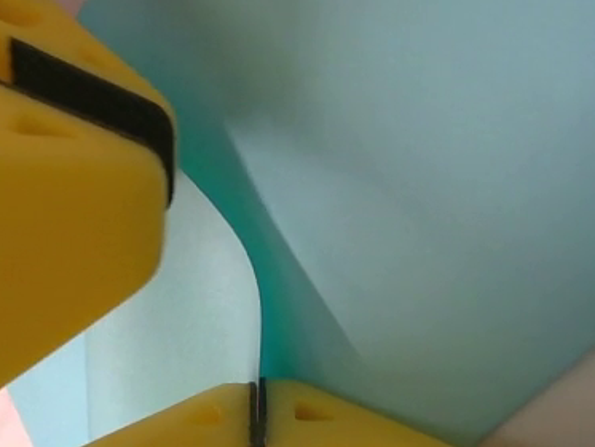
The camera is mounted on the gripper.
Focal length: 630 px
Could you figure out which of the point at column 224, row 55 and the point at column 48, row 430 is farther away? Answer: the point at column 48, row 430
Which one is farther, camera-wise: the point at column 506, row 315 or the point at column 227, row 318? Answer: the point at column 227, row 318
Give me the range from the camera to the point at column 565, row 321. Answer: about 71 millimetres
